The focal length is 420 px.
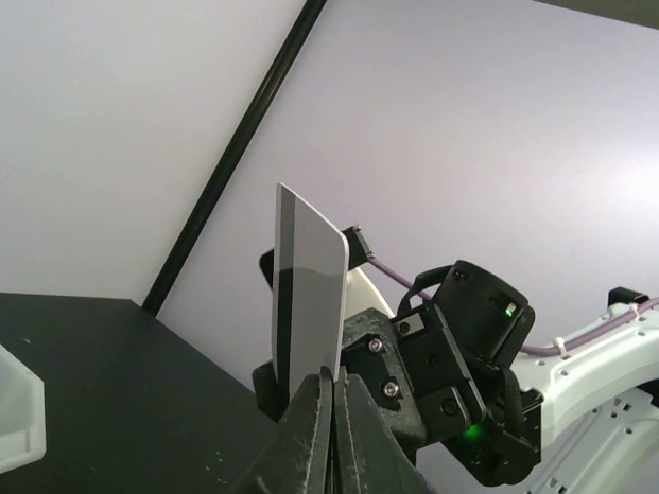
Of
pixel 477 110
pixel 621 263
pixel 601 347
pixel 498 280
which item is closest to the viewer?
pixel 498 280

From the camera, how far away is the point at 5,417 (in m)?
0.379

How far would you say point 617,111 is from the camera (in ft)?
2.345

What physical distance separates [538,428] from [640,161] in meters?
0.606

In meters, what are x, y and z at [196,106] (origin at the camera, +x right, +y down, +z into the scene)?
(-0.264, -0.280, 0.831)

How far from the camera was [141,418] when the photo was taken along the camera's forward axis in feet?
1.750

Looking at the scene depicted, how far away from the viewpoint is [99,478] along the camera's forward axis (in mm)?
408

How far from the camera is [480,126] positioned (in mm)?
789

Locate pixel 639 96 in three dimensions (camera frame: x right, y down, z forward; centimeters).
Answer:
(53.0, -25.7, 70.7)

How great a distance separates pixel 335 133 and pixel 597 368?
680 millimetres

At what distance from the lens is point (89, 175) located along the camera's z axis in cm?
70.5

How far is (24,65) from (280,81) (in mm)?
510

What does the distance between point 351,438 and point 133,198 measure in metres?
0.844

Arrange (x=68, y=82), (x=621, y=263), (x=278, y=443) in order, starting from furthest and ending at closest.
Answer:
(x=621, y=263) → (x=68, y=82) → (x=278, y=443)

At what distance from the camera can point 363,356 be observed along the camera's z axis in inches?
7.52

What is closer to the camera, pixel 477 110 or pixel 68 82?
pixel 68 82

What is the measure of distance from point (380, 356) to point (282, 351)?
0.072m

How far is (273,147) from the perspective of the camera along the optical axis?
93.3 centimetres

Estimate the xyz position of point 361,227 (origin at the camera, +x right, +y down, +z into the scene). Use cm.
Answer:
(6.3, -3.9, 83.4)

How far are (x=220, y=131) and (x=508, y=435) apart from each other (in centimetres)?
82.9

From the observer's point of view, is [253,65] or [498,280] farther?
[253,65]

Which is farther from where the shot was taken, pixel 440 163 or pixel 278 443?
pixel 440 163

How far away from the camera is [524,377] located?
1.062 feet
